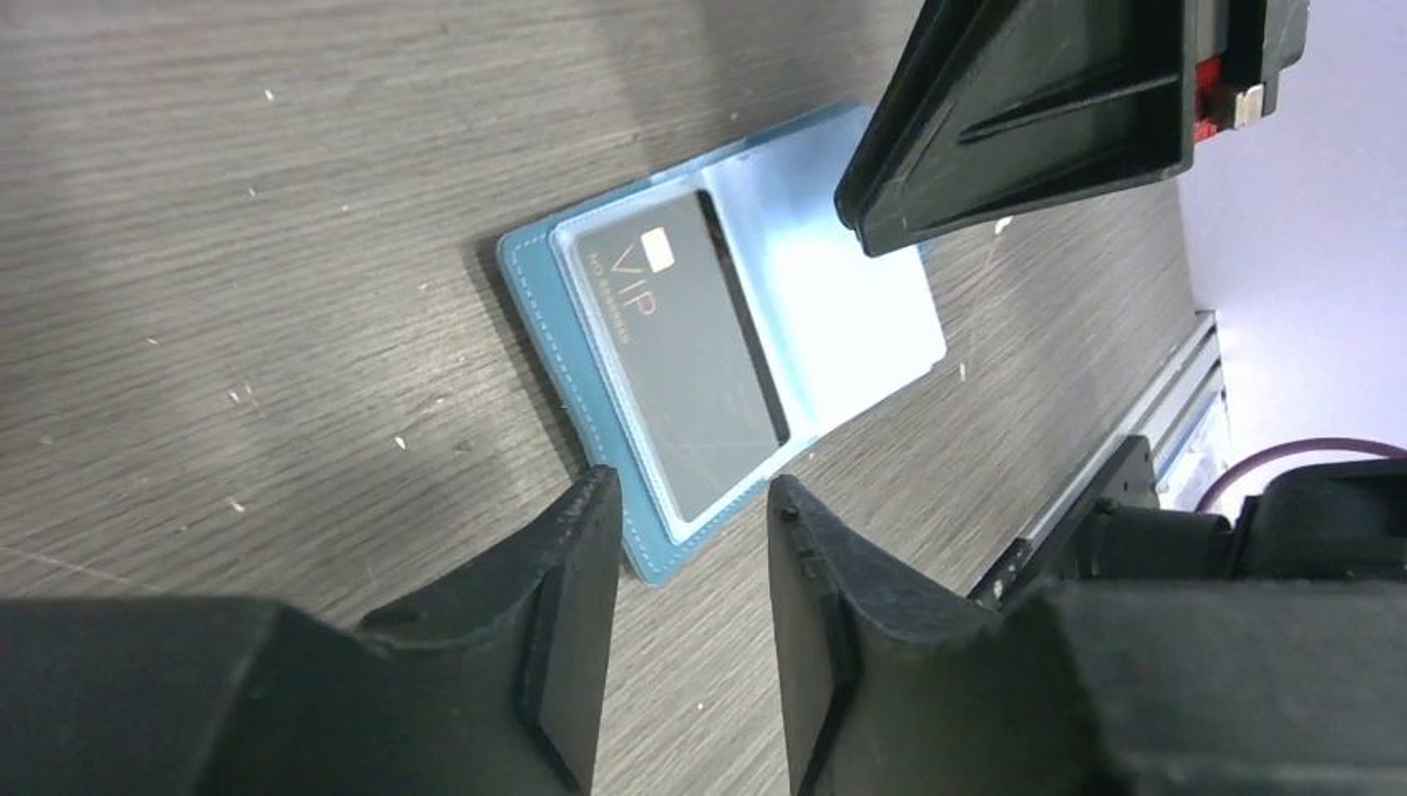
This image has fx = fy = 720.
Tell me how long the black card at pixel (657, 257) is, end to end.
Best guess, 86 millimetres.
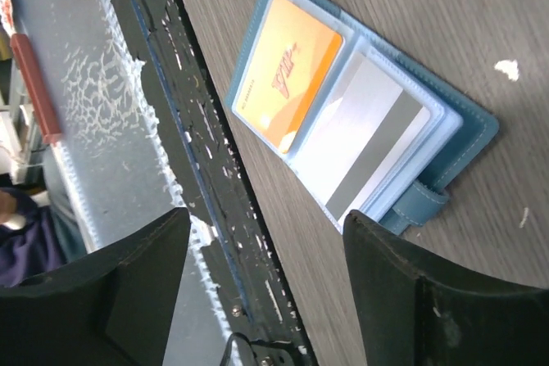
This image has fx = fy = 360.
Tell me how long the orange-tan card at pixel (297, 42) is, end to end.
Best guess, 83 millimetres.
